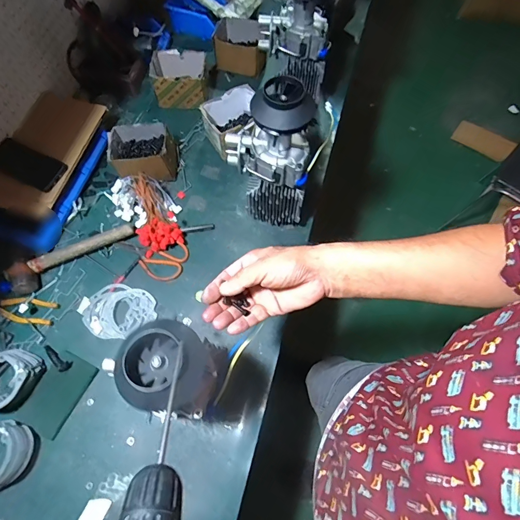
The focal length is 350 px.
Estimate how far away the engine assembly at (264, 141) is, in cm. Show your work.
Edge pixels: (277, 75), (258, 220)
True span ~ 28.7 cm
Span in pixels = sqrt((277 - 258)**2 + (220 - 75)**2) = 146 px
Distance = focal length * true span / span in pixels = 350 * 28.7 / 146 = 68.8 cm
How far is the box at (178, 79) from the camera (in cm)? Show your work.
Edge pixels: (176, 49), (176, 108)
True span ~ 16.3 cm
Span in pixels = 108 - 49 = 59 px
Distance = focal length * true span / span in pixels = 350 * 16.3 / 59 = 96.7 cm
